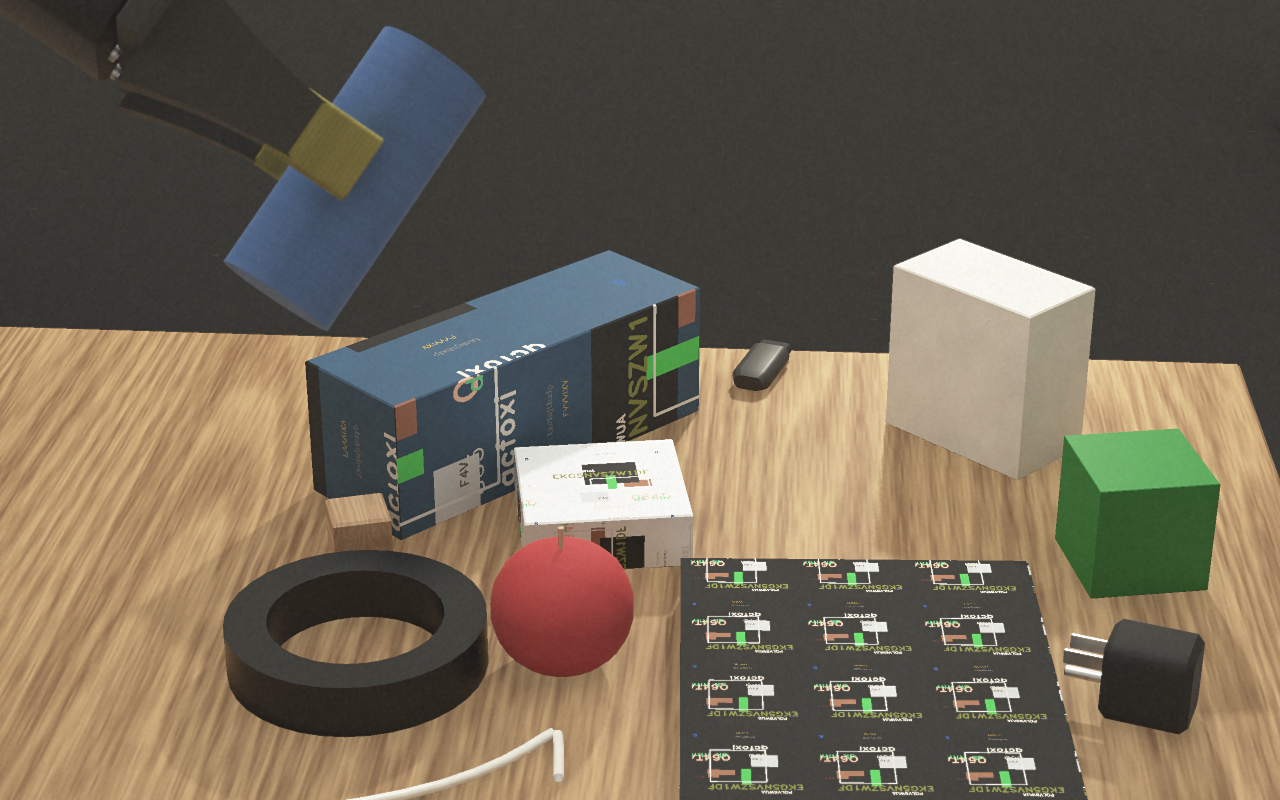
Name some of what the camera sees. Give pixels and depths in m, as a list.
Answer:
- block (1136,513): 1.071 m
- plug (761,365): 1.282 m

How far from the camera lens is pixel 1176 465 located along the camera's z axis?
108.6 centimetres

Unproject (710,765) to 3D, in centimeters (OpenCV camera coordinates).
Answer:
(2.8, 14.4, 94.4)

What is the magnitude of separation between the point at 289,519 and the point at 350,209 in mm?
543

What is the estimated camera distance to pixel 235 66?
0.61 meters

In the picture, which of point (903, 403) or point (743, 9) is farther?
point (743, 9)

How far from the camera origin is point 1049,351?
1.17 meters

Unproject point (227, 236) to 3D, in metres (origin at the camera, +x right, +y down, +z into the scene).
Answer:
(-0.657, -0.260, 3.827)

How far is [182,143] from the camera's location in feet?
13.80

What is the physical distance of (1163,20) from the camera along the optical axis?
15.887ft

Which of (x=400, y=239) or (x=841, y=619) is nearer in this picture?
(x=841, y=619)

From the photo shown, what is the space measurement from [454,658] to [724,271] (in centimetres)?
272.8

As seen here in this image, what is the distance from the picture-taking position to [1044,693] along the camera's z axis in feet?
3.25

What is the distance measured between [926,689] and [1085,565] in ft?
0.45

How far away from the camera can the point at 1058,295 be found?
117.1cm

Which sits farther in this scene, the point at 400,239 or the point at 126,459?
the point at 400,239

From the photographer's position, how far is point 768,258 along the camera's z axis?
12.296 ft
